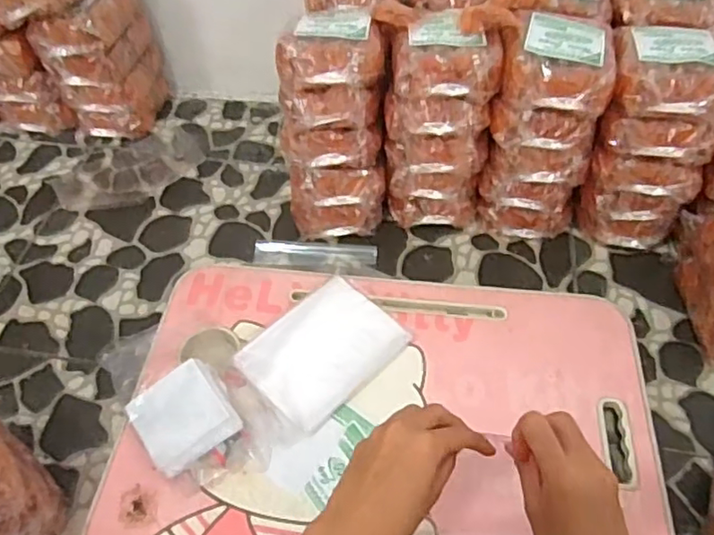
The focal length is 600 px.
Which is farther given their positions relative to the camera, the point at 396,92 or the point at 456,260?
the point at 456,260

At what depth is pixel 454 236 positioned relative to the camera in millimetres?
899

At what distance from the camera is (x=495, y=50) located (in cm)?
69.9

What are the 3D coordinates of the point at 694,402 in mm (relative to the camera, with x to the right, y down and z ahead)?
(406, 162, 723)

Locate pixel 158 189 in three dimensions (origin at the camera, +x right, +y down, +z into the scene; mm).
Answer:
(-313, -122, 948)

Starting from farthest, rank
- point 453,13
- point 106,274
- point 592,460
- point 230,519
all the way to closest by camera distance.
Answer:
point 106,274, point 453,13, point 230,519, point 592,460

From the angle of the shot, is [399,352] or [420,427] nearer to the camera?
[420,427]

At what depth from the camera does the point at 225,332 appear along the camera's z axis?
74.7 cm

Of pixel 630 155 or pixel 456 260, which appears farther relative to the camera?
pixel 456 260

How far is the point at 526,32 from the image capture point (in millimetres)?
725

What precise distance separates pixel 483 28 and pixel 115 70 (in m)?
0.558

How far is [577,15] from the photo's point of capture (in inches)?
30.26

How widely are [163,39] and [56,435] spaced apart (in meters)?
0.672

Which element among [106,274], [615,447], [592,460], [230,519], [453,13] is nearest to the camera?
[592,460]

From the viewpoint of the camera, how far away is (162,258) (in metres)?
0.874

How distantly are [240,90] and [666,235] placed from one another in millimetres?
741

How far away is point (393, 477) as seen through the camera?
15.03 inches

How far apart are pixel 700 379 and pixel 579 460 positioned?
18.86 inches

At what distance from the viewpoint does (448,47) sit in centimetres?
70.5

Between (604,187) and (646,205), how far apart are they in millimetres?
64

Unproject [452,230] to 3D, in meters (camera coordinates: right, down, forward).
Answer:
(0.143, -0.056, 0.901)

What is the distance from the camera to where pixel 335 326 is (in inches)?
28.29

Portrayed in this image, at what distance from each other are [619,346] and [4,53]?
0.958m
